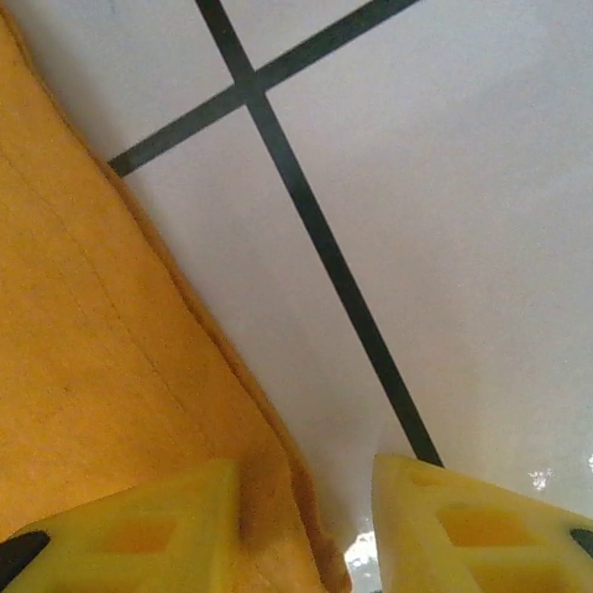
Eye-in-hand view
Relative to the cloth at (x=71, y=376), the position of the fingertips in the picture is lower.
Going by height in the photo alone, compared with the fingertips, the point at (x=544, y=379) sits higher.
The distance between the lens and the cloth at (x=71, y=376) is 4.0 in.
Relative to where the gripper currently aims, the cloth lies 1.9 in to the left and 0.5 in up.
